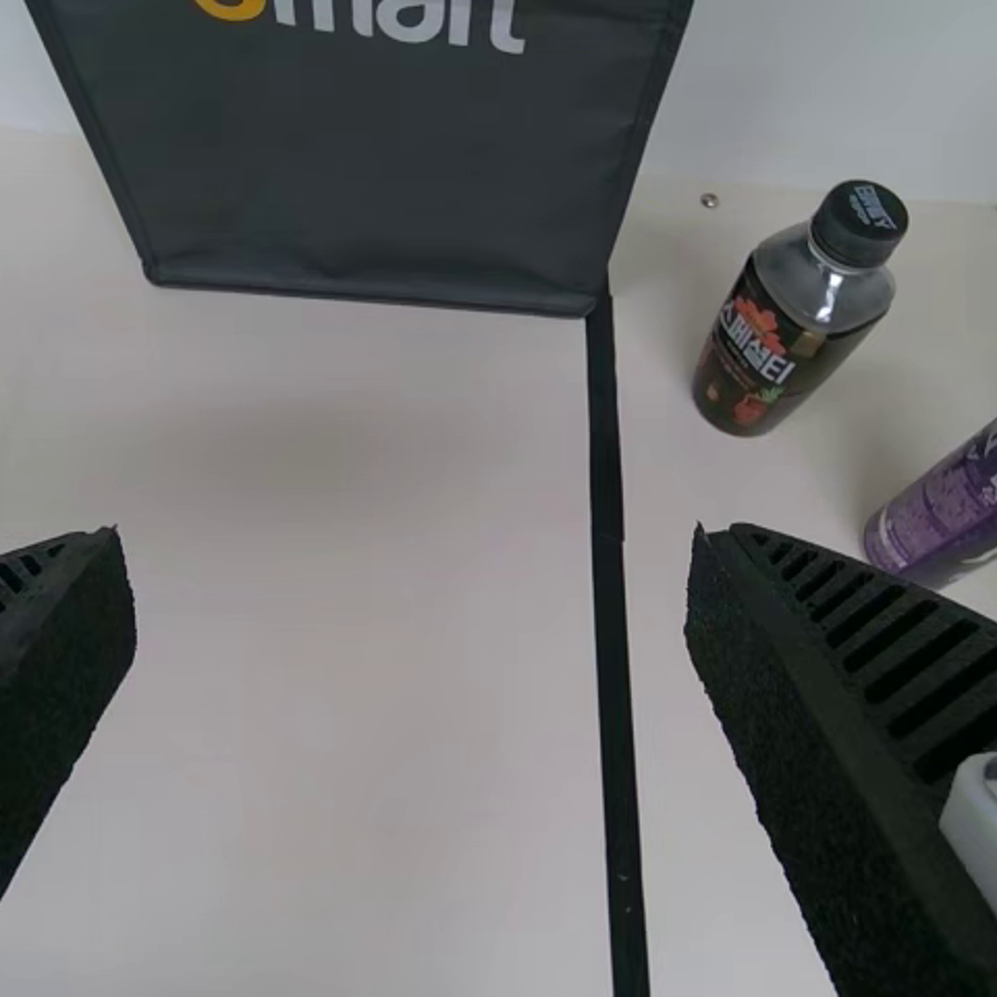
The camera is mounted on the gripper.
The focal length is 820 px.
In a per-half count of items, which half's total, left or right, does the bottle at (815, 285) not add to? Answer in JSON.
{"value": "left"}
After a horizontal flip of the picture, would the black strip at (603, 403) sit further to the left or right than the bottle at (815, 285)? Answer in JSON.
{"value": "right"}
